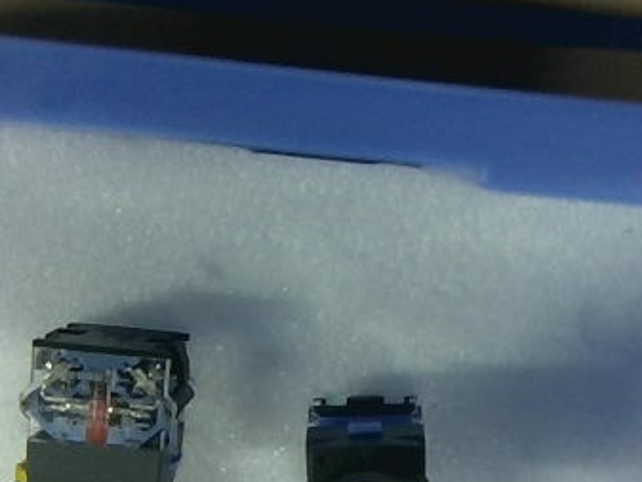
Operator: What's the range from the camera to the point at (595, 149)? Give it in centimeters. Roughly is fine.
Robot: 13
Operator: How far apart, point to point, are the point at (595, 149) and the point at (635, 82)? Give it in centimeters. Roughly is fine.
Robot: 14
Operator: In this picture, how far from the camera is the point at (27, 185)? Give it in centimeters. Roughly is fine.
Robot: 25
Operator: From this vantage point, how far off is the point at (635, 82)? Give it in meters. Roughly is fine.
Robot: 0.26
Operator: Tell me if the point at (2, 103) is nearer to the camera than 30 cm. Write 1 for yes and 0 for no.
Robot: 1
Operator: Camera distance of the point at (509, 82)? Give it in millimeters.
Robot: 263
